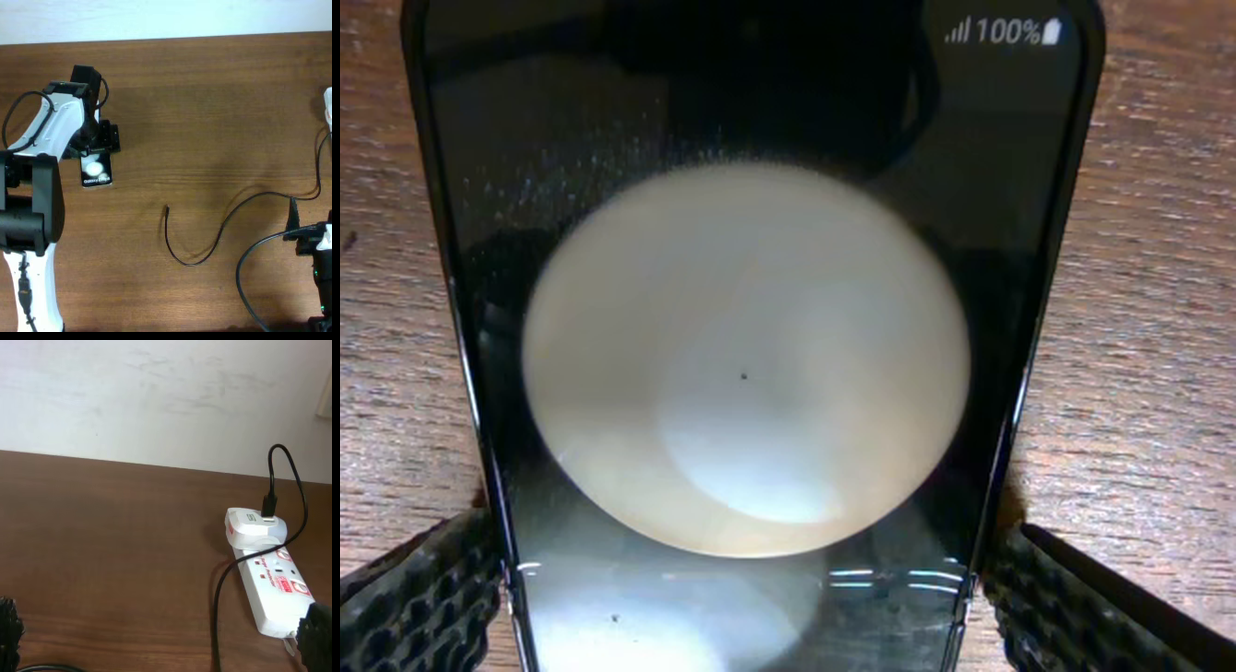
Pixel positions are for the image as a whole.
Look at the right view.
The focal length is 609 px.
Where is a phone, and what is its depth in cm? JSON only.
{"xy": [743, 223], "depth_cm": 6.9}
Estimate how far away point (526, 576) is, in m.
0.091
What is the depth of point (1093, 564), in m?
0.077
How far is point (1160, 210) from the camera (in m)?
0.076
